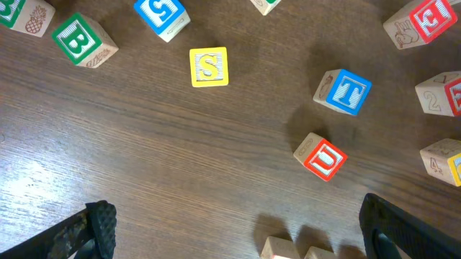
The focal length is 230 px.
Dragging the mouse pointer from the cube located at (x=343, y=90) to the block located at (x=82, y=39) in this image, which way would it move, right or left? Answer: left
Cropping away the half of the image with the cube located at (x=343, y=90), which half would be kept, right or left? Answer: left
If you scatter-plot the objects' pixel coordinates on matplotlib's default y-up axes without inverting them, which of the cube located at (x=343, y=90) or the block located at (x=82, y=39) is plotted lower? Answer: the block
